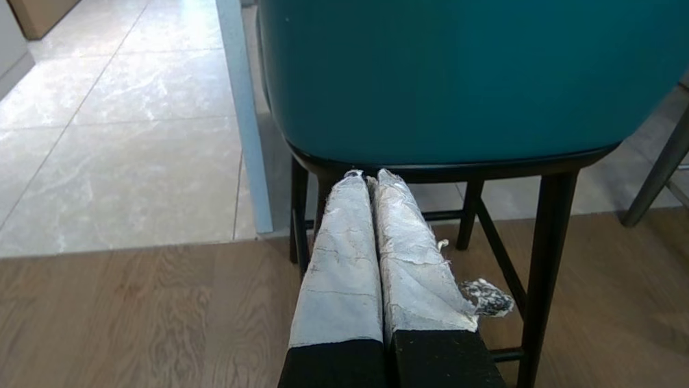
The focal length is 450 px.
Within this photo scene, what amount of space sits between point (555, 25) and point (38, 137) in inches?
63.22

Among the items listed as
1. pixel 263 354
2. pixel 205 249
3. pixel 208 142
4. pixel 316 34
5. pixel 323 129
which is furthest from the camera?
pixel 208 142

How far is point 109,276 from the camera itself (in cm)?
99.5

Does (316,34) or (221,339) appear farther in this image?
(221,339)

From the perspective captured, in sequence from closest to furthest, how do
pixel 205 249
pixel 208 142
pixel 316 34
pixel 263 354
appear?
pixel 316 34
pixel 263 354
pixel 205 249
pixel 208 142

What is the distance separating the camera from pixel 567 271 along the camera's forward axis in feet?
3.38

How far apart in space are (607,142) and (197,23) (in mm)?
2155

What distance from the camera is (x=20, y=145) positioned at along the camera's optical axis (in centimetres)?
139.2

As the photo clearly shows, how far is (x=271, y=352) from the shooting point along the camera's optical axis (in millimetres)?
866

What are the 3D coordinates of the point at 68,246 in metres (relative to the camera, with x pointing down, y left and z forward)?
(0.129, 0.684, 1.062)

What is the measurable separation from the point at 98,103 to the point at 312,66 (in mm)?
1554

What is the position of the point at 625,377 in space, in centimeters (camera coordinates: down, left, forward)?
(34.8, -53.4, 83.7)

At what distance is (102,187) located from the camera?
1234 millimetres

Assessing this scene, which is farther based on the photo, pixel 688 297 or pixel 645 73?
pixel 688 297

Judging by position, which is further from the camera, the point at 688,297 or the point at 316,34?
the point at 688,297

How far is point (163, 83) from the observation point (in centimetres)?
171.7

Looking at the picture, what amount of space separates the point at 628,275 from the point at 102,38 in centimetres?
227.7

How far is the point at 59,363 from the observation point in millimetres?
835

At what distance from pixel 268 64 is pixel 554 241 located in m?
0.43

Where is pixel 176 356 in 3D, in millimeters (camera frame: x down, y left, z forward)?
(321, 333, 851)

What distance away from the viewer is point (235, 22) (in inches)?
30.55

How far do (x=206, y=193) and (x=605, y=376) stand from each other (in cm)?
102.0

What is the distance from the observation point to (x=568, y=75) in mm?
349
